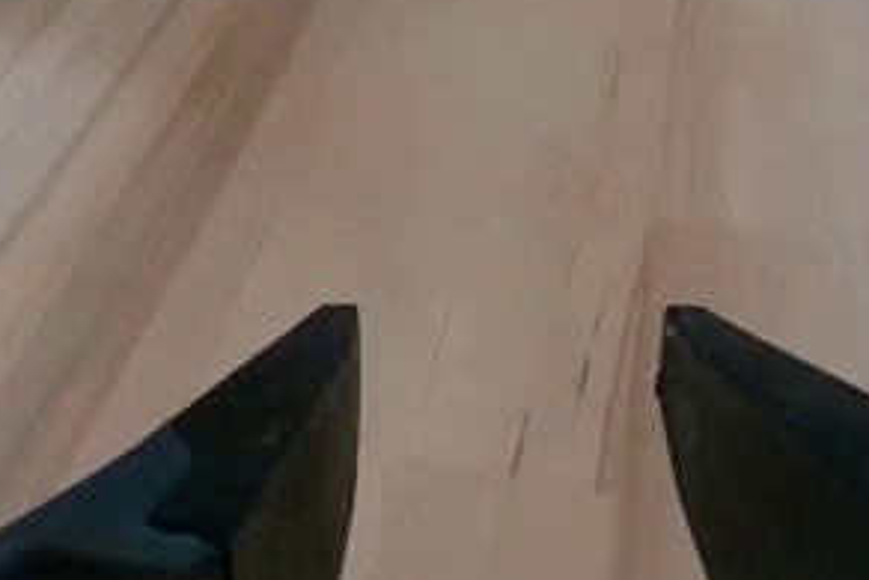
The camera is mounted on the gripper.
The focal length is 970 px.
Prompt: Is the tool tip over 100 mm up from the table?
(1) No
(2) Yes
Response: 1

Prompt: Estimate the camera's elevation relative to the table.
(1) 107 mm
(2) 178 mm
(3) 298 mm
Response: 2

